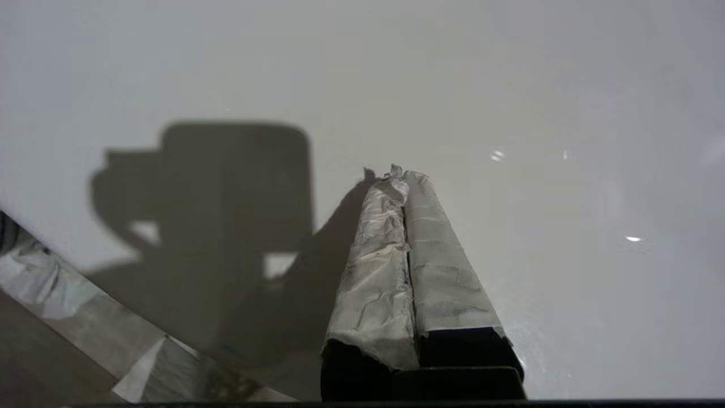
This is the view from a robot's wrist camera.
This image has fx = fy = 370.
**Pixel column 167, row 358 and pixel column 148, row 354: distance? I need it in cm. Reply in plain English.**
Estimated: 10 cm.

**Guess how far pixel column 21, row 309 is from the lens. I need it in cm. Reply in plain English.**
Depth: 58 cm.

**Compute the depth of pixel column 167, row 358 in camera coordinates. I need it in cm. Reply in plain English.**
61 cm from the camera.

